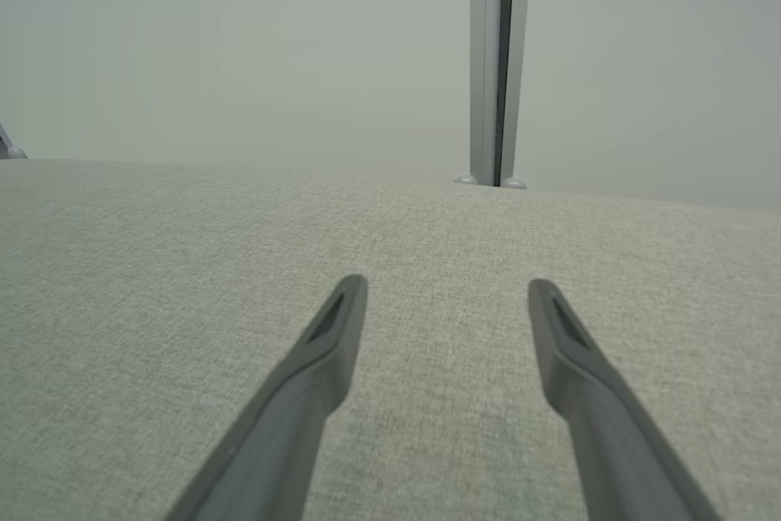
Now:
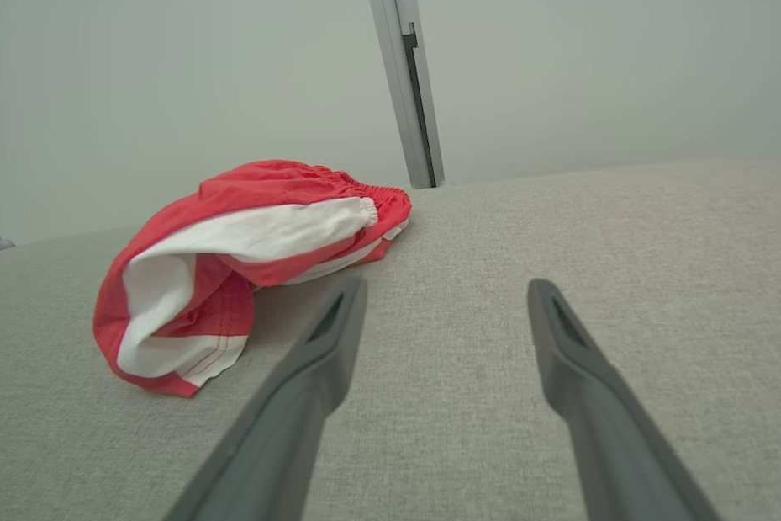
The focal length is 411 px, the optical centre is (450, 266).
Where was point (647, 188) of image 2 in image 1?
out of view
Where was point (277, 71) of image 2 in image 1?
[338, 6]
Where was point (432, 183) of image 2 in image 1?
[495, 179]
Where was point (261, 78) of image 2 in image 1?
[317, 12]
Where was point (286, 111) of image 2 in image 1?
[339, 59]
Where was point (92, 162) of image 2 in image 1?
[113, 80]
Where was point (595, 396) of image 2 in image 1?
on the gripper
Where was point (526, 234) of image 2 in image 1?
[684, 324]
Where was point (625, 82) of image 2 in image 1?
[778, 102]
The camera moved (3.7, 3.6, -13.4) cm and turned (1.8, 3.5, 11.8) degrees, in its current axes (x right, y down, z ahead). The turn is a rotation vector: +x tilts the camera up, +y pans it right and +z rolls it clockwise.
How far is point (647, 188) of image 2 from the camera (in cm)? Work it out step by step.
Same point in image 1: out of view, so can't triangulate
Depth ≈ 36.6 cm
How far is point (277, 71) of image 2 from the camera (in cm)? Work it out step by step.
Same point in image 1: (338, 6)
Lens distortion: small
Corrected for the turn = (338, 6) rotated by (-1.8, -3.5, -11.8) degrees = (263, 49)
Disparity in y = 49 - 71 = -22 px
Pixels from centre = 49 - 266 = -217 px
Depth = (focal length · move down - pixels from centre · move ahead) / disparity = (411 · 3.6 - (-217) · (-13.4)) / (-22) = (1479.6 - 2907.8) / (-22) = -1428.2 / (-22) = 64.9 cm
